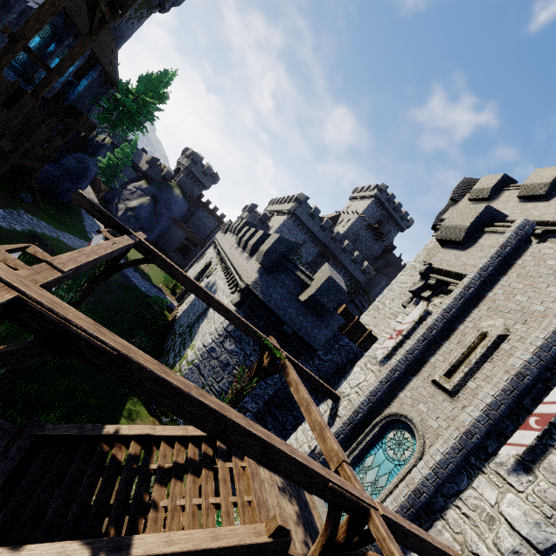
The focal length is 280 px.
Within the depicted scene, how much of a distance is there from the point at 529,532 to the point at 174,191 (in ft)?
180

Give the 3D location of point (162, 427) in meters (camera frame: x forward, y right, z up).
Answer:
(8.23, -3.41, -4.41)

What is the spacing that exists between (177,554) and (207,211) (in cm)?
5746

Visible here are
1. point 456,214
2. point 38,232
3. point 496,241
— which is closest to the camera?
point 496,241

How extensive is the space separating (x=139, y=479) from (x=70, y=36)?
30.9 meters

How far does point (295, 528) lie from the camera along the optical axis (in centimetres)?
734

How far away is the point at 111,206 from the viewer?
45500 millimetres

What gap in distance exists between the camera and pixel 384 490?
797cm

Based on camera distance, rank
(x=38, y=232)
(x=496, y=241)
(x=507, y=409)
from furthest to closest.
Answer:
(x=38, y=232) > (x=496, y=241) > (x=507, y=409)

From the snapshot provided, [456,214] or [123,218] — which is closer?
[456,214]

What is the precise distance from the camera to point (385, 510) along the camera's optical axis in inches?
195

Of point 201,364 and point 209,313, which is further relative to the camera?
point 209,313

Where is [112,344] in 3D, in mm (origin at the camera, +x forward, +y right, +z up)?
(3086, -1827, -728)

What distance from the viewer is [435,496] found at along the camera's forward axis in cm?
711

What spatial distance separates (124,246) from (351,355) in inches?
530

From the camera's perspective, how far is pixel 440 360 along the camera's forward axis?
367 inches

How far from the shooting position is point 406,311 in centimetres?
1191

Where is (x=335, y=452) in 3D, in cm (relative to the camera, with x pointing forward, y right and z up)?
(579, 119, -361)

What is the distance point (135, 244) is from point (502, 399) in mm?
10522

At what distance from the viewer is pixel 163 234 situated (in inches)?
1982

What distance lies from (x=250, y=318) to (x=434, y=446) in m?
9.47

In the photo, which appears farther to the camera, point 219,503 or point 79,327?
point 219,503

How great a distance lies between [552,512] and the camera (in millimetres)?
5633
